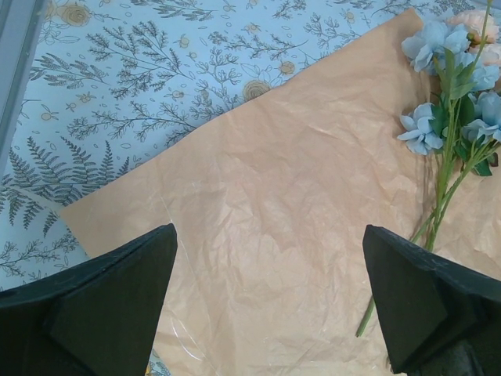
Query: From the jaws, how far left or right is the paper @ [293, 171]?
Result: About 25 mm right, I think.
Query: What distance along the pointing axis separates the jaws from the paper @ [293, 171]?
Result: Looks like 189 mm.
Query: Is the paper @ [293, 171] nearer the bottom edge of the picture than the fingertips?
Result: No.
